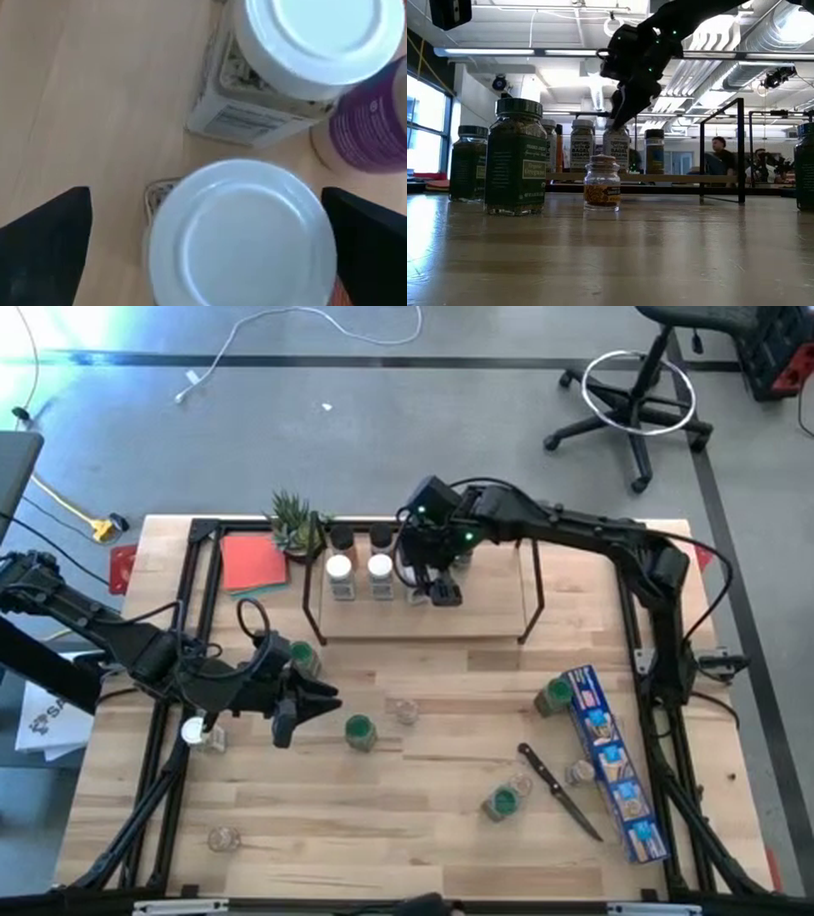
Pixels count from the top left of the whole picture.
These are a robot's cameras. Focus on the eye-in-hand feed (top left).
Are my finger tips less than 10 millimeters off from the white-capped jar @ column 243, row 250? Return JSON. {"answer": false}
